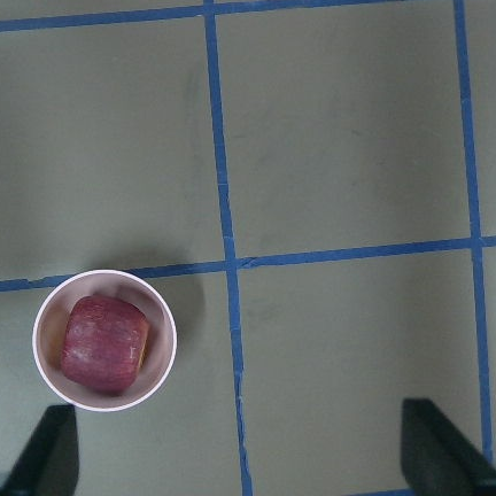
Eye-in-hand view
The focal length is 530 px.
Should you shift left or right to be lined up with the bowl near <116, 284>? left
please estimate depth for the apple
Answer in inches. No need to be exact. around 18 inches
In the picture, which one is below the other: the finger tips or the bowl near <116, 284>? the finger tips
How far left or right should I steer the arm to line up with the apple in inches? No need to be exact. 4 inches to the left
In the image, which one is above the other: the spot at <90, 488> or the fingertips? the fingertips
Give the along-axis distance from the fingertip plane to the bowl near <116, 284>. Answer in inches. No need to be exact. around 12 inches
